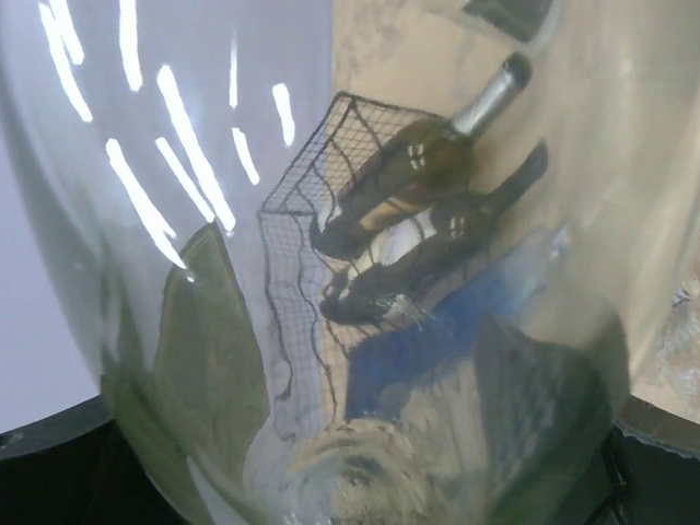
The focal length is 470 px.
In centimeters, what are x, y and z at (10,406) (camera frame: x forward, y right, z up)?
(47.4, -31.9, -13.6)

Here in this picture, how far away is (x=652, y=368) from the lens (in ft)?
1.023

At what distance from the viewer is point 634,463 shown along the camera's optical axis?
0.215ft

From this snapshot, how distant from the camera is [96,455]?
80 millimetres

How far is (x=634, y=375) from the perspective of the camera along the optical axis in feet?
1.063

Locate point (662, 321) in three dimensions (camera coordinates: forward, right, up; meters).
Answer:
(0.306, 0.219, -0.041)

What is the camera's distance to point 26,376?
1.577 feet

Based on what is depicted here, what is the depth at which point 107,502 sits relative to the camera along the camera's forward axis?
83mm

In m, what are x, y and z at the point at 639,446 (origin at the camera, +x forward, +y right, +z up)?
(0.065, 0.043, -0.027)

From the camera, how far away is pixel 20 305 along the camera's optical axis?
48.3 centimetres

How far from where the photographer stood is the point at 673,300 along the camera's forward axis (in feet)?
0.991

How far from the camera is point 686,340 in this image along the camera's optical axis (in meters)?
0.294
